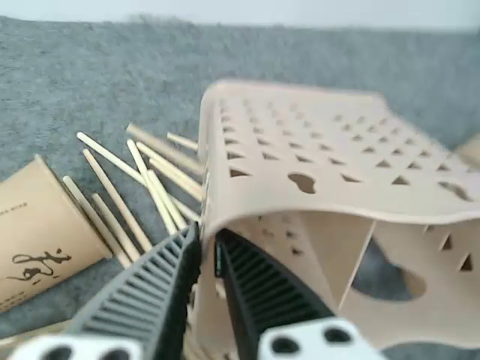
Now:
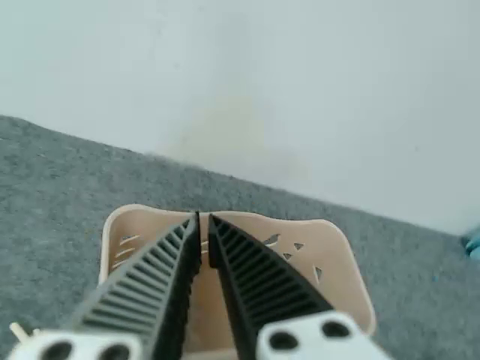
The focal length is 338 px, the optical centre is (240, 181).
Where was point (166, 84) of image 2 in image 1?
out of view
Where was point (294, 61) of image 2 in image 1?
out of view
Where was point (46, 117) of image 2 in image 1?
[20, 9]
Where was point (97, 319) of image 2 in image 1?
on the gripper
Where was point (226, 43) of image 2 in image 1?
out of view
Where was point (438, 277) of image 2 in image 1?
[462, 61]
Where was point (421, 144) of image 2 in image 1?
out of view
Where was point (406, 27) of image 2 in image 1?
out of view
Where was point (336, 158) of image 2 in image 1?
out of view
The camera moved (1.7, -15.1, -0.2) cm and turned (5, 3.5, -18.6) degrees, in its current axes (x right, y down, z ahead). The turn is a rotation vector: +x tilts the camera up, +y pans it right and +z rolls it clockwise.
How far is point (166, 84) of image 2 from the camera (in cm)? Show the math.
Match in image 1: out of view, so can't triangulate
Estimated depth ≈ 32.7 cm
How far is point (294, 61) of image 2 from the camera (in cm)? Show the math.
Match in image 1: out of view, so can't triangulate
Estimated depth ≈ 29.8 cm
